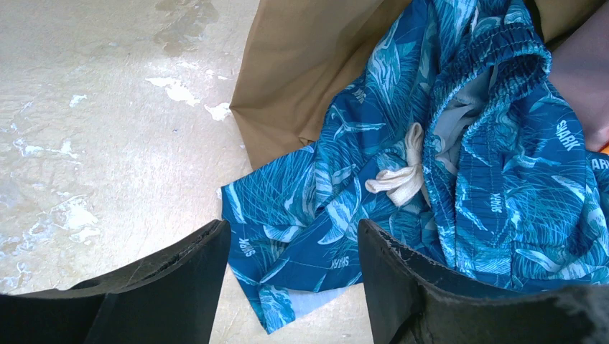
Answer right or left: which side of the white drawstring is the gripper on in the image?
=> Left.
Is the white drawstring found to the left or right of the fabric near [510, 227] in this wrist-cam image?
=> Left.
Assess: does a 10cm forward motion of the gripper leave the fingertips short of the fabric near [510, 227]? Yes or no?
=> No.
